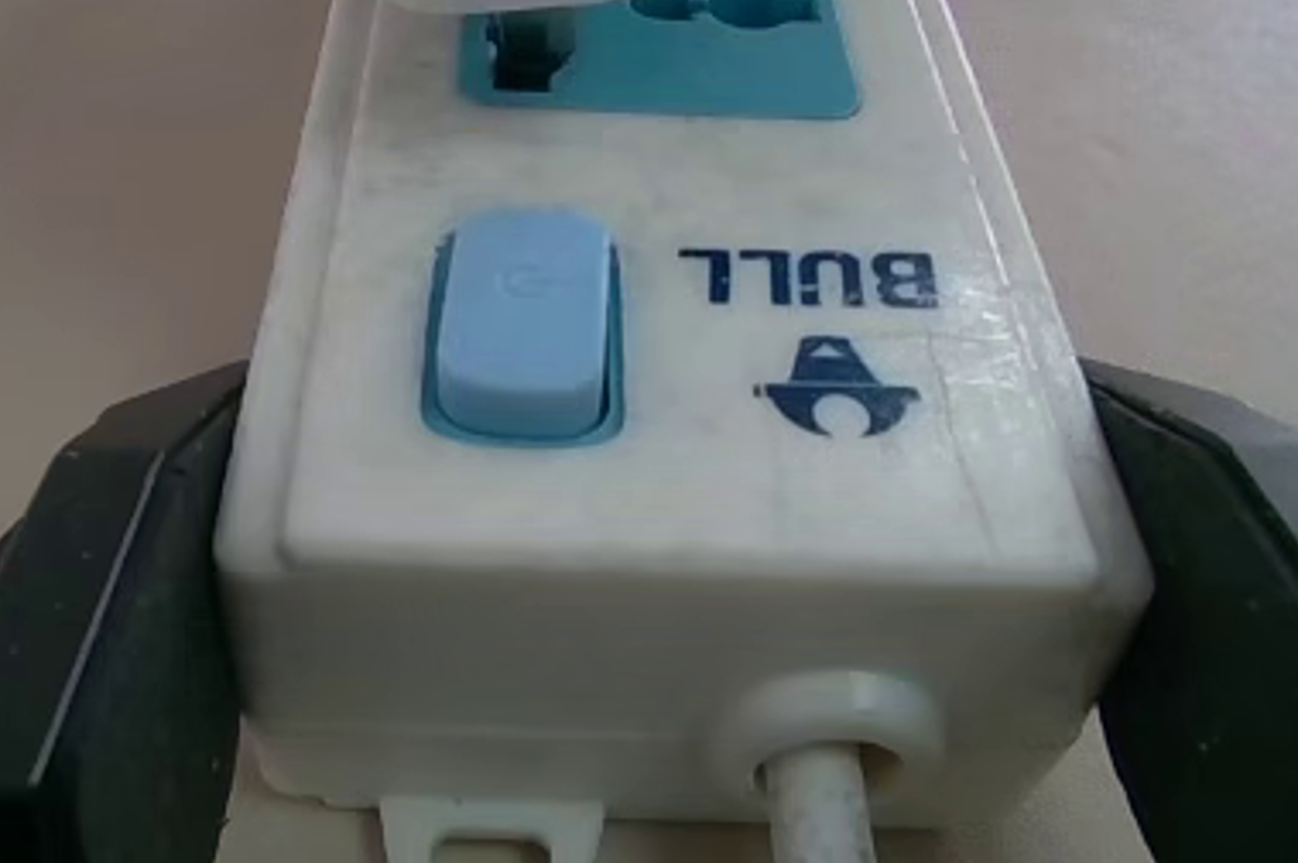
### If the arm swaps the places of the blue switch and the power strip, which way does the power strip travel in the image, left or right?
left

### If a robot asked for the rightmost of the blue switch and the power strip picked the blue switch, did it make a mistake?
yes

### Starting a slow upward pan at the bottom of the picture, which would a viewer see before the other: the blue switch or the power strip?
the power strip

